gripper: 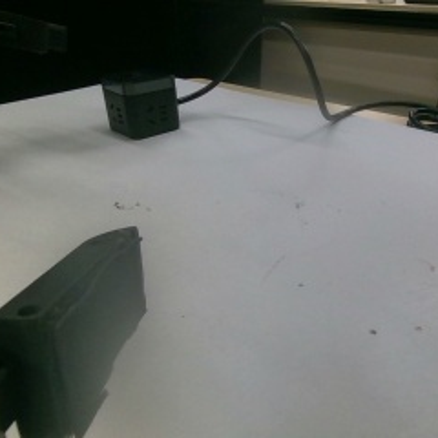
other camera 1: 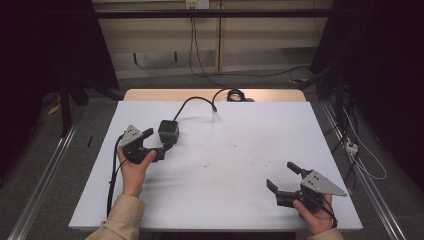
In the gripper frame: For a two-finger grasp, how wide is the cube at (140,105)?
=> roughly 7.1 cm
